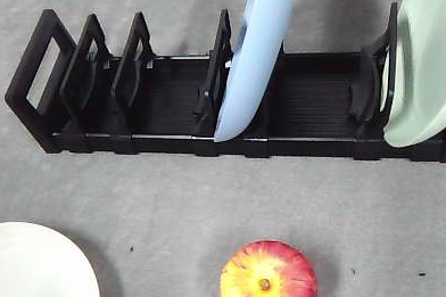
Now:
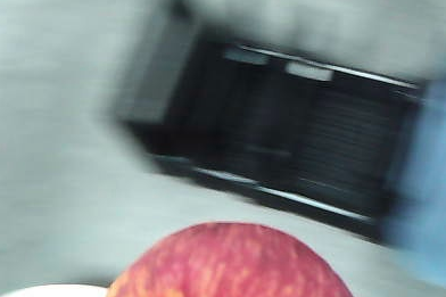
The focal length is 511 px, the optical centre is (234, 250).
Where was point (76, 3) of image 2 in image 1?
out of view
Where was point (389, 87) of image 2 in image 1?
[195, 58]
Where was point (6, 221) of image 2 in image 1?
out of view
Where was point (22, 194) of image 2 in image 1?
out of view
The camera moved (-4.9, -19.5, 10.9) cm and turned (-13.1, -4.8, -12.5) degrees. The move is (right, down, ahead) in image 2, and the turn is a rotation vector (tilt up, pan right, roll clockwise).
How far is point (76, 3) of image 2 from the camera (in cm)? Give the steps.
Match in image 1: out of view, so can't triangulate
Estimated depth ~ 44.4 cm
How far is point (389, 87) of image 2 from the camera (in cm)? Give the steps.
Match in image 1: (195, 58)
Lens distortion: small
Corrected for the turn = (195, 58) rotated by (13.1, 4.8, 12.5) degrees = (297, -90)
Disparity in y = -90 - 87 = -177 px
Pixels from centre = -90 - 250 = -340 px
Depth = (focal length * move down - pixels from centre * move ahead) / disparity = (511 * (-19.5) - (-340) * 10.9) / (-177) = (-9964.5 - (-3706)) / (-177) = -6258.5 / (-177) = 35.4 cm
